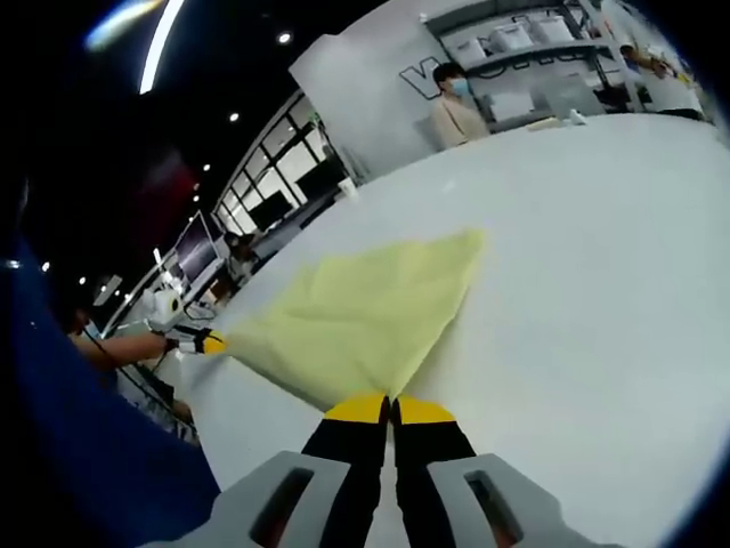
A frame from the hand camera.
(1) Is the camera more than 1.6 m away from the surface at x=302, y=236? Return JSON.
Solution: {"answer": false}
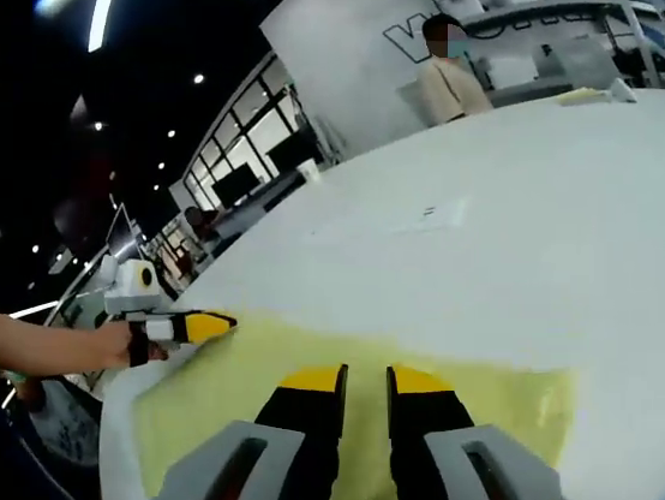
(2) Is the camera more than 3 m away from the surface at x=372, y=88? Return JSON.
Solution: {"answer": false}
